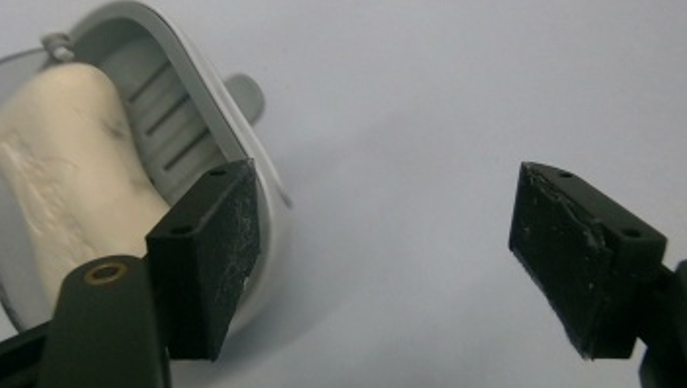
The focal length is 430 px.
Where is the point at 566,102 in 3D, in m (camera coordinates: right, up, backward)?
(0.114, 0.047, -0.212)

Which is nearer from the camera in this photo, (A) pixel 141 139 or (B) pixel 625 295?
(B) pixel 625 295

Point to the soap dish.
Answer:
(203,121)

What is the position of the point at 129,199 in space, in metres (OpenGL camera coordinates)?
(-0.068, -0.002, -0.138)

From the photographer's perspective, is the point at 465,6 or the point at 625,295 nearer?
the point at 625,295

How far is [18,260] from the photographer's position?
0.537ft

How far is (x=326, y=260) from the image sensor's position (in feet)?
0.593

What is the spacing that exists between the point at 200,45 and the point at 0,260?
12.6 centimetres

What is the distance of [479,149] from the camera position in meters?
0.201

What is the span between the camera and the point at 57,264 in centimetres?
13.2

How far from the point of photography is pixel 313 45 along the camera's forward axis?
21.8 centimetres

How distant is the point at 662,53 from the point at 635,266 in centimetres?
21.6

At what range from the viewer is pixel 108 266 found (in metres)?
0.075

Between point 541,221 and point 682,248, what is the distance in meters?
0.145

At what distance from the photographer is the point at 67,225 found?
138mm

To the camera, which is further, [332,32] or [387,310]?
[332,32]

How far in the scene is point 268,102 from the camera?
20.6 cm

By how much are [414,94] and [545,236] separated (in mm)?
132
